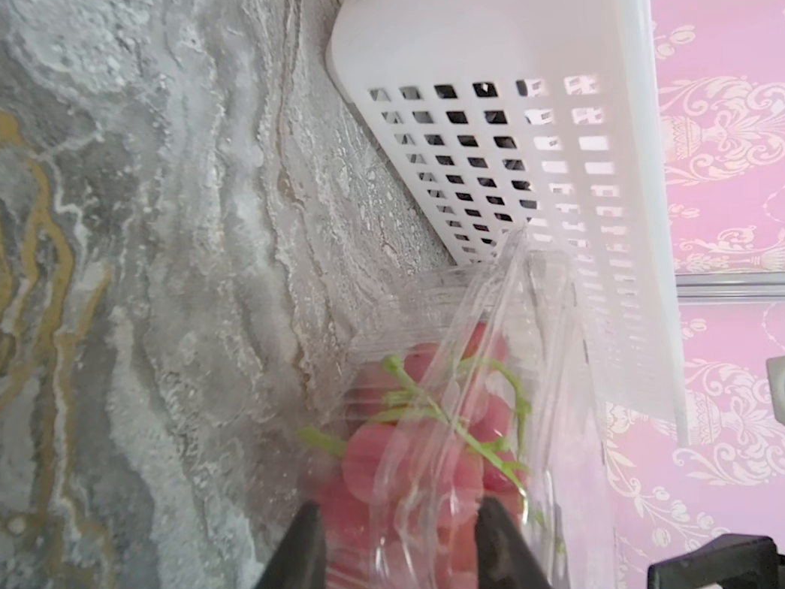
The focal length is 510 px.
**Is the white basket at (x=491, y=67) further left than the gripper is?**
no

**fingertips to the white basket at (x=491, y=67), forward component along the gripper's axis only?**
~3.4in

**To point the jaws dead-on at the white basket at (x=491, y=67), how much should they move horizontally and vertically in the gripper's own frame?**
right: 1.0in, up: 2.5in

